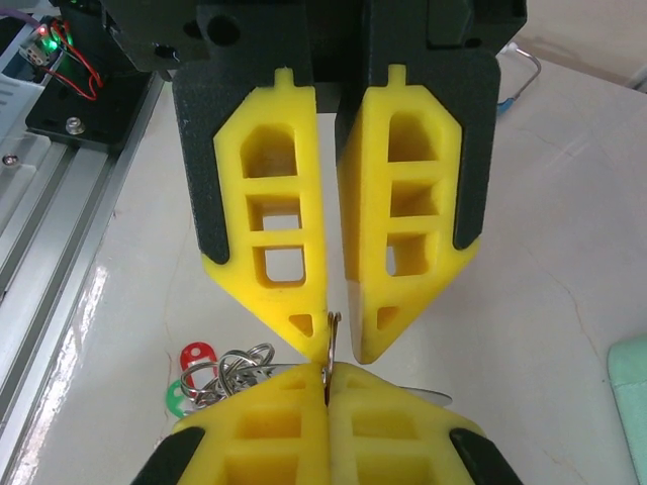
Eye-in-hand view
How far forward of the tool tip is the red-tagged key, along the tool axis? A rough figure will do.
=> roughly 13 cm
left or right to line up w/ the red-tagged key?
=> left
